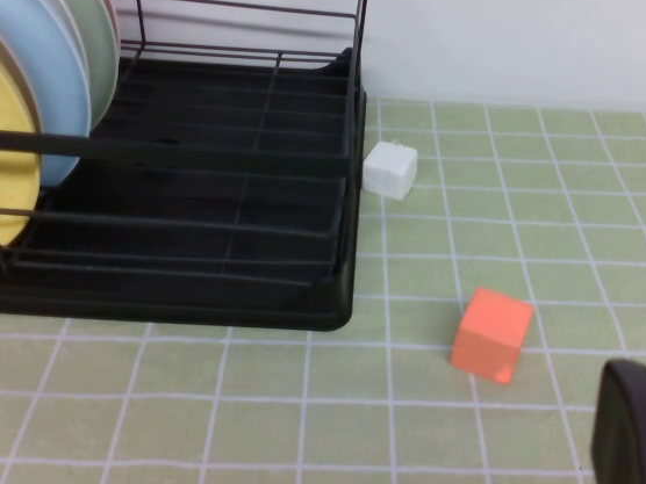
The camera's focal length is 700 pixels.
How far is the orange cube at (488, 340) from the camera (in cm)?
44.0
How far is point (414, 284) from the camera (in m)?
0.501
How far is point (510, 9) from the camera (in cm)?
67.3
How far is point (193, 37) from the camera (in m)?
0.700
